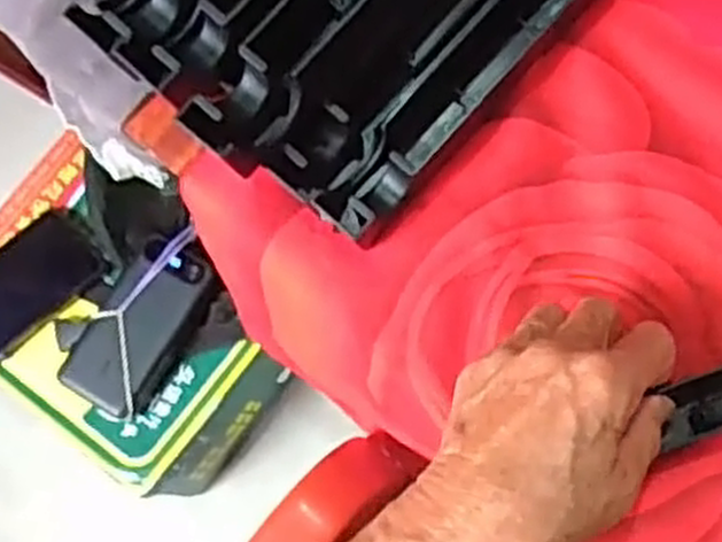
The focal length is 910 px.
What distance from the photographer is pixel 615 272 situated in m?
0.375

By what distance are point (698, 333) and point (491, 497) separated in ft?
0.442

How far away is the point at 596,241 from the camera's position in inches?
14.90

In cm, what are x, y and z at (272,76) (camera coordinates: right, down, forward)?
(-3.1, -7.4, 37.8)

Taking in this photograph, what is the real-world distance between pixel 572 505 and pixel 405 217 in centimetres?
15.7

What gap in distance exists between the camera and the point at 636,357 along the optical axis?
30.2cm

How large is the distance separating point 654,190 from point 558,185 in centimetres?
4.1

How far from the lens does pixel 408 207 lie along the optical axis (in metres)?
0.397

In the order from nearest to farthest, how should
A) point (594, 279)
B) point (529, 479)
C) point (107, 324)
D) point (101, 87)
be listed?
point (529, 479) < point (594, 279) < point (101, 87) < point (107, 324)

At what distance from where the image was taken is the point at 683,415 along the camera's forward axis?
35.3 centimetres

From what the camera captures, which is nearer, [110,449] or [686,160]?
[686,160]

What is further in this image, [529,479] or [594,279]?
[594,279]

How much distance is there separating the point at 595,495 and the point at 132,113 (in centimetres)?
26.8

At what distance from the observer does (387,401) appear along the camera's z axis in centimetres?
39.5

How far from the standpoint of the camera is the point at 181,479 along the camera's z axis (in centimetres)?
87.0

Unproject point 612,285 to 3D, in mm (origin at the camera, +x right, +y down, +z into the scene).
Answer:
(106, 5, 376)

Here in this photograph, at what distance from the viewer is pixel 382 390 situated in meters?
0.395

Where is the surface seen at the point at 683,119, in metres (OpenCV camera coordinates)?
(0.140, -0.066, 0.386)

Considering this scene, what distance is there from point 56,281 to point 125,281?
0.085m

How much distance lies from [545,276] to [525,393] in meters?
0.093

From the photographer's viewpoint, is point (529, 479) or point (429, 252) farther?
point (429, 252)

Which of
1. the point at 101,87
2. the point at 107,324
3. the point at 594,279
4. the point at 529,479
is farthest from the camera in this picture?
the point at 107,324

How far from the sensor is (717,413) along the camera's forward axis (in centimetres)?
34.9
